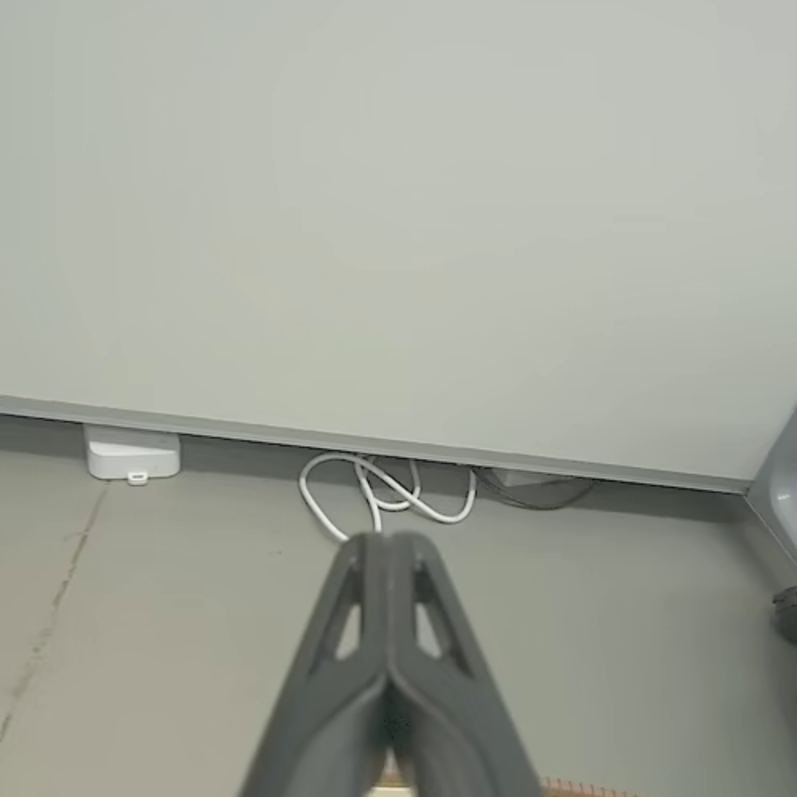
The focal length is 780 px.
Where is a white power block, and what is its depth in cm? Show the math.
Position in the image: (135, 455)
Edge pixels: (87, 451), (179, 461)
Apparent size = √((179 - 87)² + (461 - 451)²) = 93 px
Actual size ≈ 9.1 cm
Distance from the camera = focal length × actual size / apparent size = 780 × 9.1 / 93 = 76.3 cm
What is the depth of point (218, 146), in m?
0.620
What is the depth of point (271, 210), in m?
0.656
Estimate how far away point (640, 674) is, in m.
0.730
